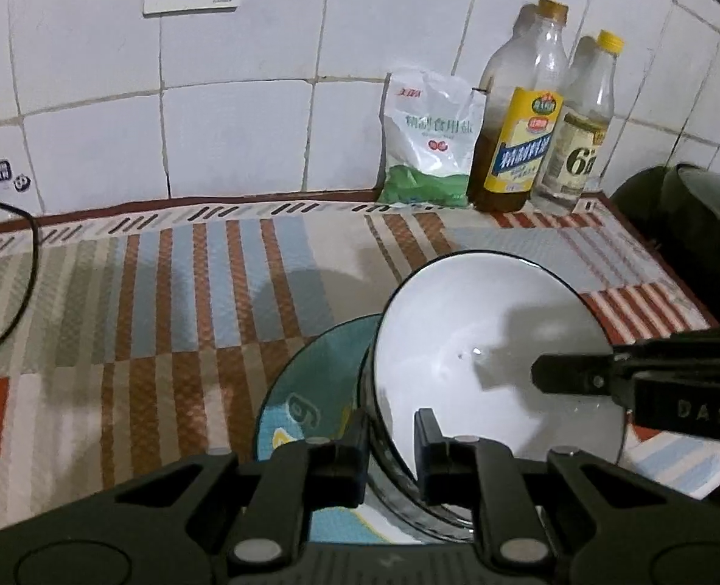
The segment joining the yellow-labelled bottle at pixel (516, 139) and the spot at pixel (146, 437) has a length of 17.4 inches.
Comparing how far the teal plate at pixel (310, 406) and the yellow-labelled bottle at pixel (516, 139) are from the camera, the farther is the yellow-labelled bottle.
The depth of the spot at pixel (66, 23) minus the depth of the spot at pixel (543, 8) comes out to -3.4 inches.
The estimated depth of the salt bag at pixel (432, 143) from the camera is 18.3 inches.
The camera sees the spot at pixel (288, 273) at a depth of 15.6 inches.
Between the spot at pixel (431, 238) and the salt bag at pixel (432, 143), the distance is 4.1 inches.
